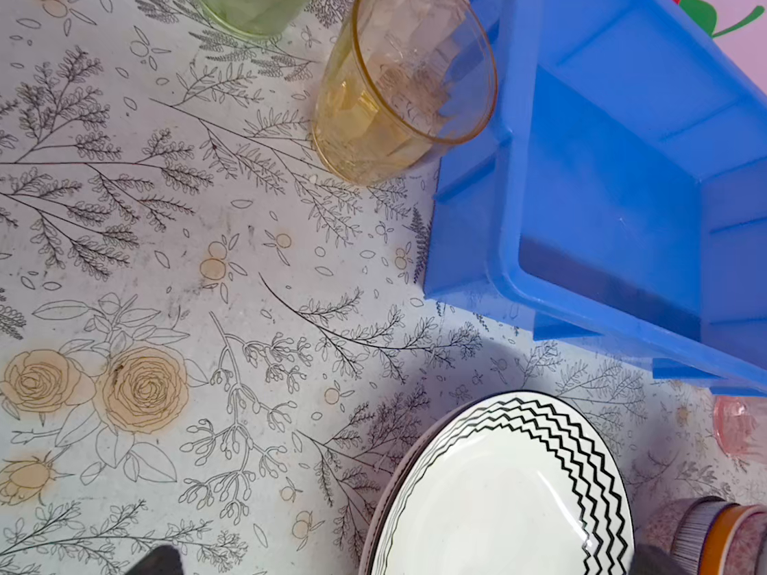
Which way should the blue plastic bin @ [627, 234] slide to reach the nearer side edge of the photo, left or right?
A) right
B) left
A) right
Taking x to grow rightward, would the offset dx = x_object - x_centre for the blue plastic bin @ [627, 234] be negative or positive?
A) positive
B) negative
A) positive
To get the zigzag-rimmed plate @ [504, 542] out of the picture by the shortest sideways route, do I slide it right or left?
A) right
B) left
A) right
